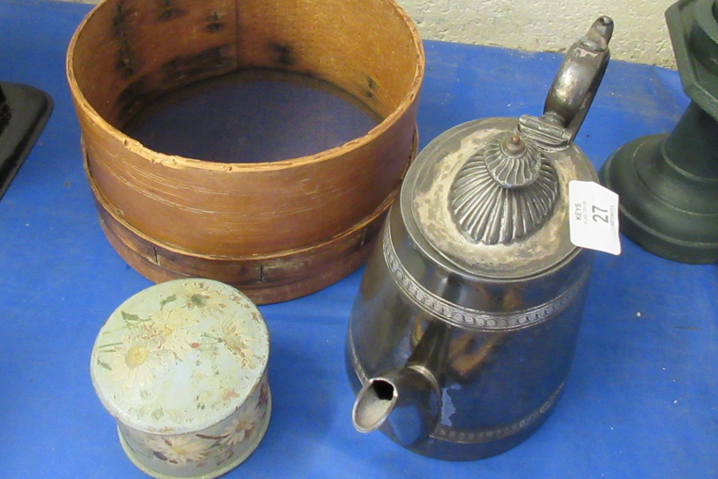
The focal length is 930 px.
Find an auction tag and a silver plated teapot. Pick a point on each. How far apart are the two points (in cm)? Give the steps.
Auction tag: at (594, 217), depth: about 45.5 cm
Silver plated teapot: at (480, 280), depth: about 46.0 cm
Offset in the image plane: about 6.3 cm
Depth offset = 46.0 - 45.5 = 0.5 cm
Total distance = sqrt(offset in the image plane^2 + depth offset^2) = sqrt(6.3^2 + 0.5^2) = 6.3 cm
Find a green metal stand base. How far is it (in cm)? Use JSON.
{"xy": [680, 192], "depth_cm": 68.3}
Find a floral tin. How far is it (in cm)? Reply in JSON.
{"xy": [186, 378], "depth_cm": 51.7}
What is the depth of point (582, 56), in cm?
48.6
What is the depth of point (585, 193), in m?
0.463
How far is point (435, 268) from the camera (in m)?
0.472
